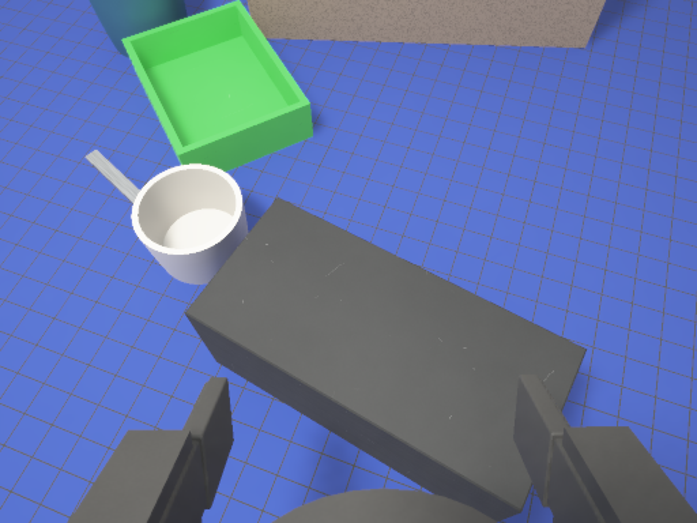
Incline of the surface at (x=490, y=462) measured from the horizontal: 0 deg
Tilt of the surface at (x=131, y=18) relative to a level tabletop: 88 deg
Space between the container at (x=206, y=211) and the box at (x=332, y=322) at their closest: 2.2 cm
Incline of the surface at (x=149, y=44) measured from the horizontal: 90 deg
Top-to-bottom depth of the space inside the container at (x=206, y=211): 3.7 cm
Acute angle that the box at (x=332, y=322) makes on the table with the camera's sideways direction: 31 deg
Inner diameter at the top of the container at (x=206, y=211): 5.5 cm
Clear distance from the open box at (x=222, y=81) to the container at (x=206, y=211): 1.8 cm
